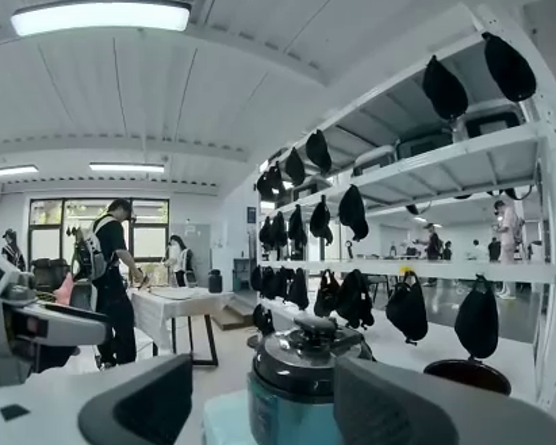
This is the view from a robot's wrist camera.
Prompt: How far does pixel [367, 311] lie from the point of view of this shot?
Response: about 0.826 m

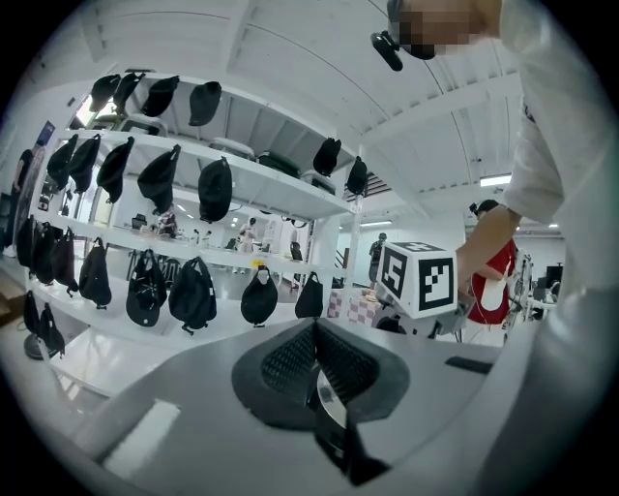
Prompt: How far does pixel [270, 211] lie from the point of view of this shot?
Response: about 1.228 m

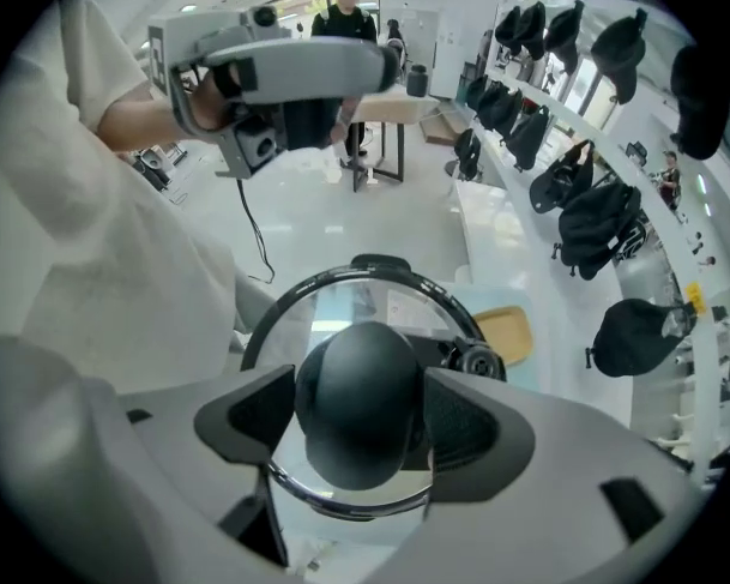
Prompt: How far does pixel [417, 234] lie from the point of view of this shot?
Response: about 1.300 m

